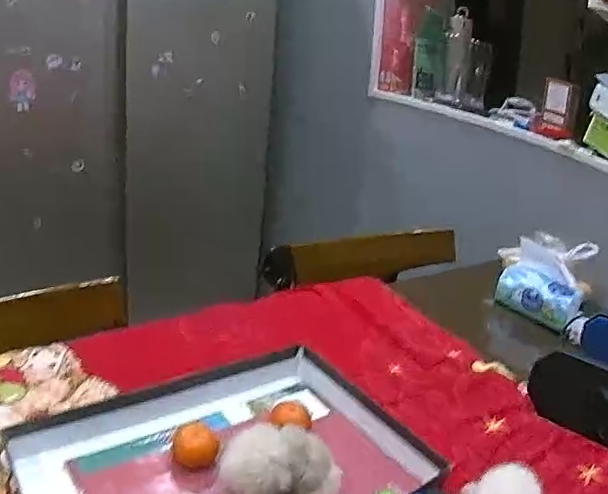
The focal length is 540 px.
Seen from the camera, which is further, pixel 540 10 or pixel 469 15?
pixel 469 15

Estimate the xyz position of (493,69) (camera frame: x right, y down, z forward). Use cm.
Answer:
(49.1, -45.1, 123.8)

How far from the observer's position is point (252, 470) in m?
0.346

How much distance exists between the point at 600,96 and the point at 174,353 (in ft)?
3.036

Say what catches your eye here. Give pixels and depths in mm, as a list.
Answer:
- big silver fridge (116,67): 1229 mm

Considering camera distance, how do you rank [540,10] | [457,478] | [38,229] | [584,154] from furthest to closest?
[38,229], [540,10], [584,154], [457,478]

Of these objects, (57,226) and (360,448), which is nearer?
(360,448)

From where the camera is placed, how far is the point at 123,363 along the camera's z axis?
529mm

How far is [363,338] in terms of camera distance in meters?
0.654

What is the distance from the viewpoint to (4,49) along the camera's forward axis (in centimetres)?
103.7

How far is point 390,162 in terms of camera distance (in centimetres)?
134.8

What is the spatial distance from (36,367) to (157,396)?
0.506 ft

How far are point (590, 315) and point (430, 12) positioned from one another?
780 millimetres

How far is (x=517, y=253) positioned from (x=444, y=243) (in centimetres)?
18.7

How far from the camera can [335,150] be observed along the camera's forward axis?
149.0 cm

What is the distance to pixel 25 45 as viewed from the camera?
1.065m

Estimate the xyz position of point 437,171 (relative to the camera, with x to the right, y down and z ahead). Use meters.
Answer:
(0.320, -0.182, 1.234)

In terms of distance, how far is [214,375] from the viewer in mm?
484
